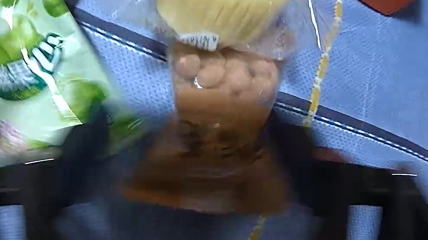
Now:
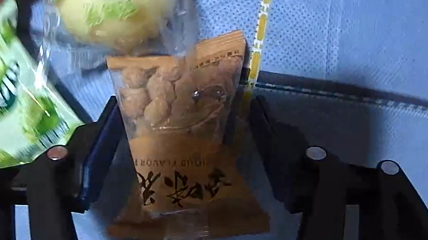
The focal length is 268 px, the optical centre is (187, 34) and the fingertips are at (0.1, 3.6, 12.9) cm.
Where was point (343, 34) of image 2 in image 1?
[379, 84]
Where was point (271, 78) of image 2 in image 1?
[326, 112]
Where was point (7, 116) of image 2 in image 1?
[39, 96]
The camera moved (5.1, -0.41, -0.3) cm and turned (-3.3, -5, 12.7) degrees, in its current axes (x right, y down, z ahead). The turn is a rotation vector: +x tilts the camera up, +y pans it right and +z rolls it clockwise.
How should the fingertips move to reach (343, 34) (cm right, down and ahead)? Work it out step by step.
Match in image 1: (379, 84)
Lens distortion: too large to triangulate
Depth ~ 12.6 cm
Right of the camera ~ 8.3 cm
Down from the camera ~ 0.0 cm
Offset = (right, down, depth) - fingertips = (8.3, 0.0, 12.6) - (0.1, 3.6, 12.9) = (8.2, -3.6, -0.3) cm
Would the fingertips close on that exact spot? no
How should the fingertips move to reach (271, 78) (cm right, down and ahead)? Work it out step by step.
Match in image 1: (326, 112)
Lens distortion: too large to triangulate
Depth ~ 12.3 cm
Right of the camera ~ 4.0 cm
Down from the camera ~ 2.1 cm
Offset = (right, down, depth) - fingertips = (4.0, 2.1, 12.3) - (0.1, 3.6, 12.9) = (3.9, -1.5, -0.6) cm
Would the fingertips close on that exact spot? maybe
